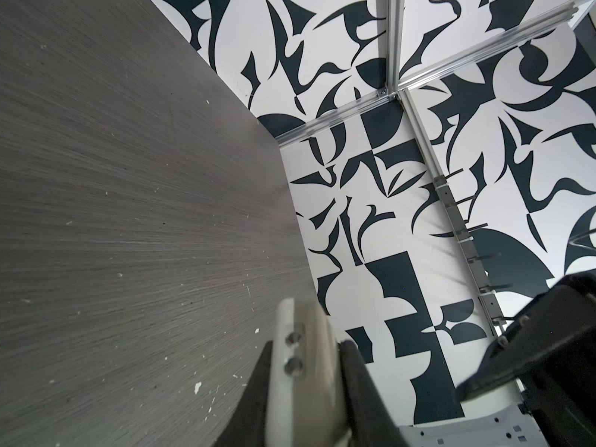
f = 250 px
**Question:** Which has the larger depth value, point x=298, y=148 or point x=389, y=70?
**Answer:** I'd go with point x=298, y=148.

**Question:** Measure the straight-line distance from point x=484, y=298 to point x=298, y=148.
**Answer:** Roughly 704 millimetres in a straight line.

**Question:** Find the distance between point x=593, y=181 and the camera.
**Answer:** The depth is 618 millimetres.

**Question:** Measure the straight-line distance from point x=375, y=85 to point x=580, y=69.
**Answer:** Roughly 561 millimetres in a straight line.

